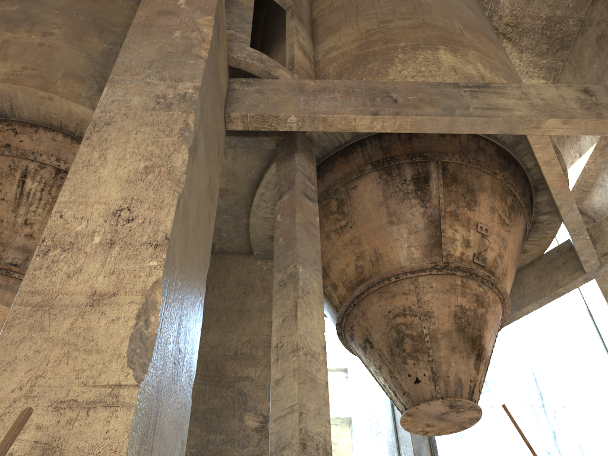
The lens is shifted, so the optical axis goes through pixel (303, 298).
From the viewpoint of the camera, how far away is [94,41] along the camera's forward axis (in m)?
6.21

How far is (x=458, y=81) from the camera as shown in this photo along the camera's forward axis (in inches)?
218

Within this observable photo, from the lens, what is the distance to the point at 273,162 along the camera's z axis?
20.0ft

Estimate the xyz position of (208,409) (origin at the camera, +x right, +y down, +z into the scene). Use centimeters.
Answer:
(-107, 124, 585)

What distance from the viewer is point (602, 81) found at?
30.6 feet

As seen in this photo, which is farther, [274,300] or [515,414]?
[515,414]

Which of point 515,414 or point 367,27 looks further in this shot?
point 515,414

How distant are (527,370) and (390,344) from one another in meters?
48.1

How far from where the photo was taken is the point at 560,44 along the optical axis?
10302 millimetres

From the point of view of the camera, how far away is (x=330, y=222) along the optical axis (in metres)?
5.96

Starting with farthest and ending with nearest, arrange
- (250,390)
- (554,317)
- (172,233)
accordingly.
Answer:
(554,317)
(250,390)
(172,233)

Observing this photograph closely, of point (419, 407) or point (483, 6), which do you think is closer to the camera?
point (419, 407)

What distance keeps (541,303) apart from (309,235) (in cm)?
406

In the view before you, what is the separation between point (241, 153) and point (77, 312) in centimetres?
420

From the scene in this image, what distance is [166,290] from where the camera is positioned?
252 centimetres

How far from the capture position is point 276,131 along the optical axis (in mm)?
5830

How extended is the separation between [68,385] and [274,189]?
15.3 ft

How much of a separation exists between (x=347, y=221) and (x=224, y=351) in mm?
2149

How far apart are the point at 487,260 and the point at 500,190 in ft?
2.89

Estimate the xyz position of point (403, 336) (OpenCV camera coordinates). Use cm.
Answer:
(101, 39, 532)

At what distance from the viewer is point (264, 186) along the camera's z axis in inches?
249

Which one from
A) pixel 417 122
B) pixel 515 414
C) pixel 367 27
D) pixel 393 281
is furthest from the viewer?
pixel 515 414

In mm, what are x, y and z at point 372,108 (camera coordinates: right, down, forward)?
(655, -1818, 4987)
